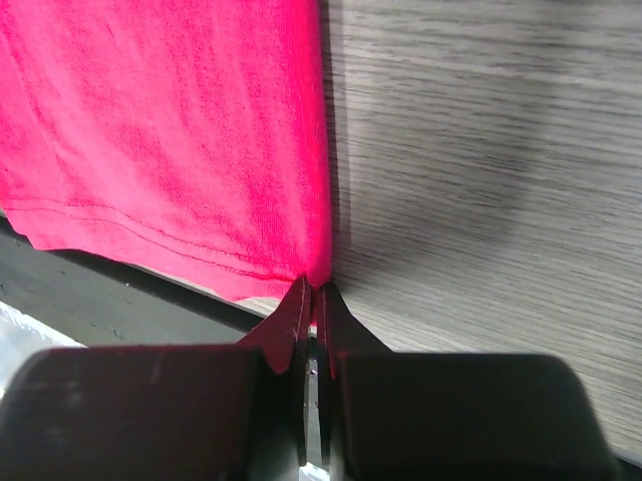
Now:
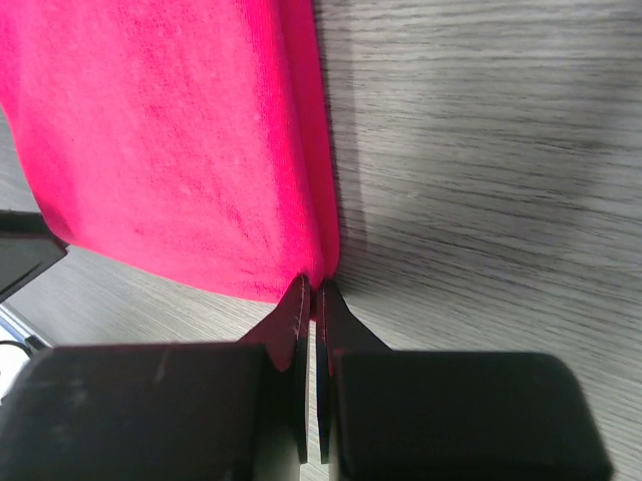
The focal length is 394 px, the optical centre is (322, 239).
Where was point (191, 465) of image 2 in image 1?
on the gripper
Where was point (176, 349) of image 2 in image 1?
on the gripper
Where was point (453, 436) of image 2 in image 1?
on the gripper
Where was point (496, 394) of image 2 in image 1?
on the gripper
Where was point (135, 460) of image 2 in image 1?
on the gripper
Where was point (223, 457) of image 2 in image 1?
on the gripper
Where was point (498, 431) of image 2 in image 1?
on the gripper
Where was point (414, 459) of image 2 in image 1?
on the gripper
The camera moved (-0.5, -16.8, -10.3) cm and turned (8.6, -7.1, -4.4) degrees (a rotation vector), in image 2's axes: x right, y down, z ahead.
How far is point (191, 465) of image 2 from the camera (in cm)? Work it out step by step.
Same point in image 1: it moves with the camera, so can't triangulate
Estimated depth ≈ 2.9 cm
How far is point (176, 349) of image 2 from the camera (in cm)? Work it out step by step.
Same point in image 1: it moves with the camera, so can't triangulate
Estimated depth ≈ 3.5 cm
